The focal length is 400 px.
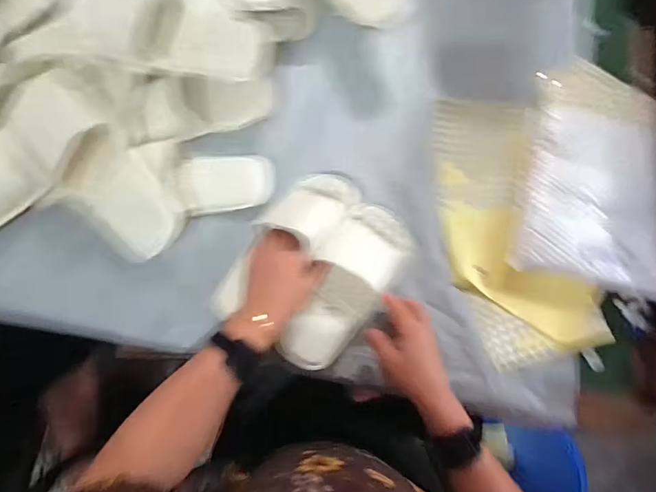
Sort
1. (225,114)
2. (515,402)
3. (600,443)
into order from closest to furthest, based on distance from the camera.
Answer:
(515,402), (225,114), (600,443)

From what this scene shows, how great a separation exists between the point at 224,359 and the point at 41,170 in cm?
35.9

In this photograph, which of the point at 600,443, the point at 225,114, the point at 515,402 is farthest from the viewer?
the point at 600,443

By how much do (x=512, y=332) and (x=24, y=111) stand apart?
0.707 m

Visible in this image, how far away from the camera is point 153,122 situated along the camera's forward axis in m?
0.580

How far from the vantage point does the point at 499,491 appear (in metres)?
0.401

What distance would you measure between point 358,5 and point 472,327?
498 mm

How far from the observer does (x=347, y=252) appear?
0.536m

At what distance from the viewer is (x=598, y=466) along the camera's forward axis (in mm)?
1053

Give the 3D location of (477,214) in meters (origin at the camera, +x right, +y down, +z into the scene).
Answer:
(0.208, -0.042, 0.557)

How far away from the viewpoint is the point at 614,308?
1.803 ft

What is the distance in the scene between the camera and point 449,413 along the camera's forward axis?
0.417 meters

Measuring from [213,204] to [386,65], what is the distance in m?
0.329

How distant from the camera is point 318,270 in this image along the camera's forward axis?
523 millimetres

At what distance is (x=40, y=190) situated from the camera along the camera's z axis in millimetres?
552

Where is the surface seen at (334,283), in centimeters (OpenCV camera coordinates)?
(1.0, 5.0, 52.6)

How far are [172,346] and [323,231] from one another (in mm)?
251

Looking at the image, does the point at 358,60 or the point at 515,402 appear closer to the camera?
the point at 515,402

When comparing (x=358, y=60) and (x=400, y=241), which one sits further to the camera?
(x=358, y=60)

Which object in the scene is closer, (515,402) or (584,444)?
(515,402)

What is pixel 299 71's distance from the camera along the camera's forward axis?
25.02 inches

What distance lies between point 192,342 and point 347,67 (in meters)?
0.461

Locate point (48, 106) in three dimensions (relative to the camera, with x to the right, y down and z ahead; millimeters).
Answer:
(-361, -178, 561)
